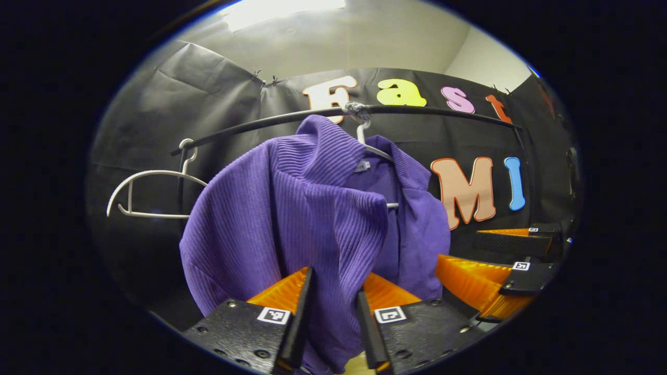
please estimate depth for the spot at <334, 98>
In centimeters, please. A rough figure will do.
Its depth is about 62 centimeters.
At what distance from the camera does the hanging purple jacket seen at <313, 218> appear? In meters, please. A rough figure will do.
I'd say 0.11 meters.
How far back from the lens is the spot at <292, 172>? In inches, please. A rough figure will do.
It's roughly 5 inches from the lens.
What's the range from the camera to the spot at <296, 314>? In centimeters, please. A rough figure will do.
Looks like 6 centimeters.
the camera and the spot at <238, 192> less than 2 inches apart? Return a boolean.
false
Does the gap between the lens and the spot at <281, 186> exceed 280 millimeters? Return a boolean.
false
